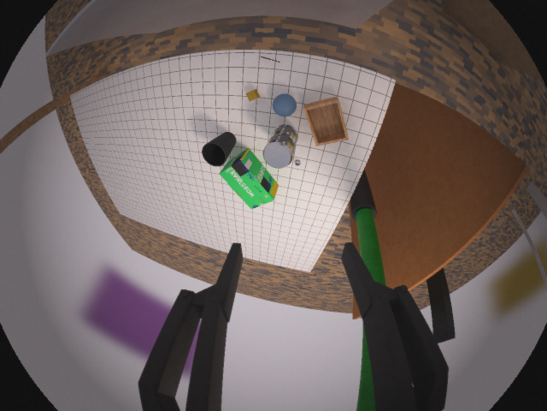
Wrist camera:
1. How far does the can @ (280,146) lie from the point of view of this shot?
Roughly 36.8 cm
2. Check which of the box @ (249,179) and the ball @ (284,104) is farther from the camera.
The box
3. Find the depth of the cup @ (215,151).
Roughly 49.6 cm
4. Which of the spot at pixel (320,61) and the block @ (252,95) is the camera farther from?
The block @ (252,95)
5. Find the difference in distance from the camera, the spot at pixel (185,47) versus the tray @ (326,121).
Roughly 49.5 cm
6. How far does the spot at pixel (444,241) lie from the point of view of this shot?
Roughly 36.1 cm
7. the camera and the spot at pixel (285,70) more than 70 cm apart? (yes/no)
No
